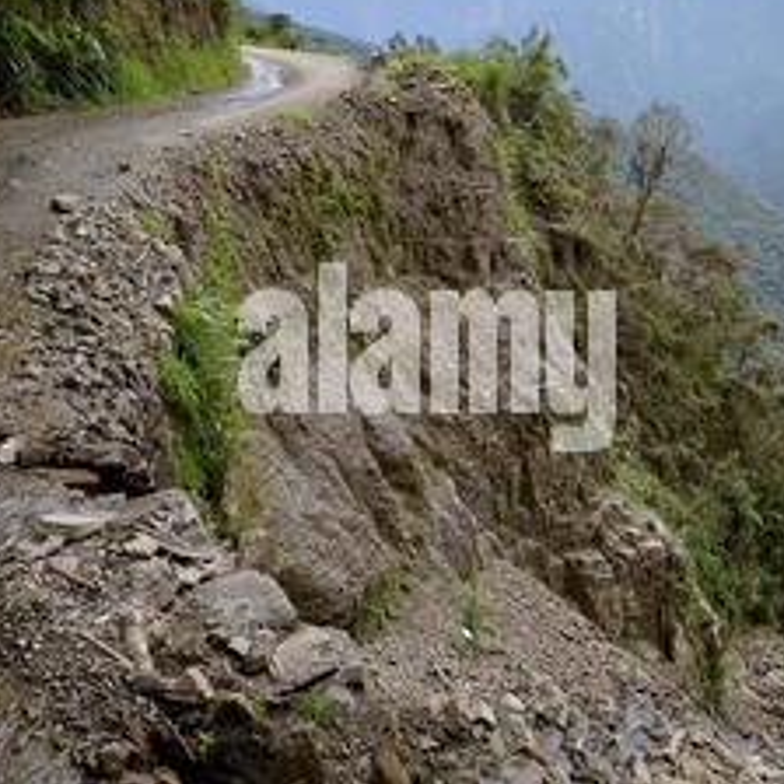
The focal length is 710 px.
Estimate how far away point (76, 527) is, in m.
3.19
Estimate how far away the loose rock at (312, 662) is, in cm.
295.8
